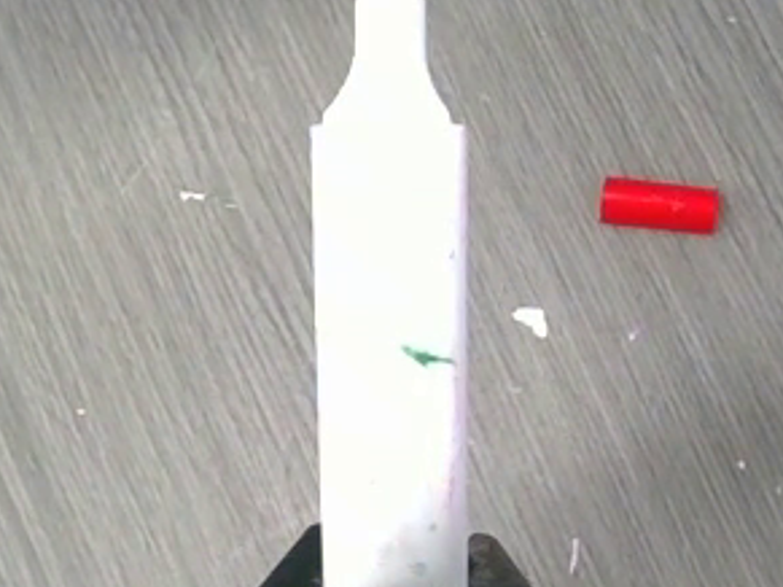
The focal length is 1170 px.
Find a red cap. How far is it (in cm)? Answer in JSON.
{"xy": [657, 205], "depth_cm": 30.4}
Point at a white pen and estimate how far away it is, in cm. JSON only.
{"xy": [388, 138], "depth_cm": 9.2}
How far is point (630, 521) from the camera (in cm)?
31.5
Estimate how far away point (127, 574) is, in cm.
34.4
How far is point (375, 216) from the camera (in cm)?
9.3
